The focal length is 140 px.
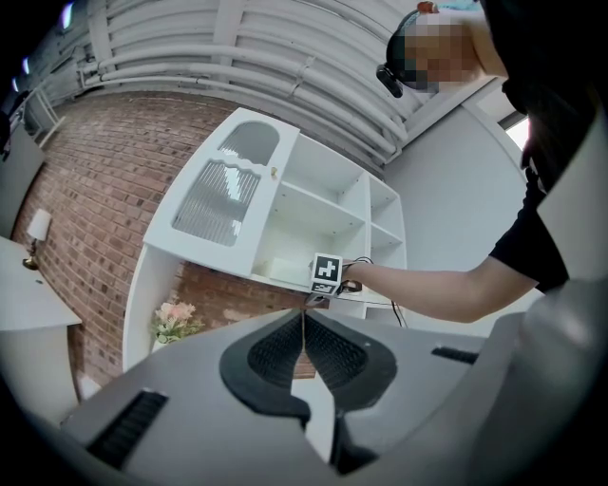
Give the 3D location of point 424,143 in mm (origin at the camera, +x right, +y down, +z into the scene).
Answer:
(1195, -969, 1008)

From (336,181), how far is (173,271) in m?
0.929

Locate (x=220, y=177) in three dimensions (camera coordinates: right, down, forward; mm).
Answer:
(-250, -192, 374)

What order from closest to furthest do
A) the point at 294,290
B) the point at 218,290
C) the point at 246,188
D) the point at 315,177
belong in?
the point at 246,188 < the point at 218,290 < the point at 294,290 < the point at 315,177

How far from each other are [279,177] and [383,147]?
48.32 inches

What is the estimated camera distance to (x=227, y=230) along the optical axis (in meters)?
0.346

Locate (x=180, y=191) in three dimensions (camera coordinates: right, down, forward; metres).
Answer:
(-0.342, -0.138, 0.314)

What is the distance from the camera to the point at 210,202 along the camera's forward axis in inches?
13.67

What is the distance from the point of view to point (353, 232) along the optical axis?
2.106 ft

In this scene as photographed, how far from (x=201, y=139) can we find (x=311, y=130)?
37.30 inches

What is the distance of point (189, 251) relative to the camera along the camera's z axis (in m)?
0.294

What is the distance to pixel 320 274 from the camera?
1.027 ft

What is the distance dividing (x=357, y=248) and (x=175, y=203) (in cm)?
65.5

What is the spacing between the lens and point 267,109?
3.314 ft

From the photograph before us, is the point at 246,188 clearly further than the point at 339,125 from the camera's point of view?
No

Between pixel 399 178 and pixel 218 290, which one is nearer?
pixel 218 290

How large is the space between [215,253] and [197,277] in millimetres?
362

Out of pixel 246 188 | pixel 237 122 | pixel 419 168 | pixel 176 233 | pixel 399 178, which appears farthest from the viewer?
pixel 399 178

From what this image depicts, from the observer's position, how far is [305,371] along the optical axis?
589 millimetres

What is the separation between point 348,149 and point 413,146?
71.9cm

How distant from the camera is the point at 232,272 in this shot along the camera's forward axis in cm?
32.3

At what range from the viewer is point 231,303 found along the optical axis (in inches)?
22.37

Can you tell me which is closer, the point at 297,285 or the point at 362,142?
the point at 297,285
